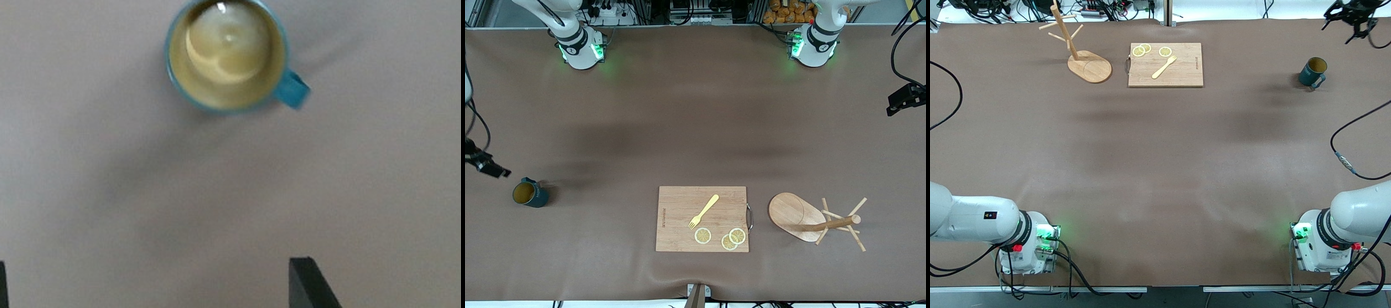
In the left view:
1. How far is the cup at [226, 52] displaced sideways from the gripper fingers? Roughly is fine.
right by 52 mm
2. Along the gripper's pointing direction, would the cup at [226, 52] lie beyond a 450 mm advance? True or false?
false
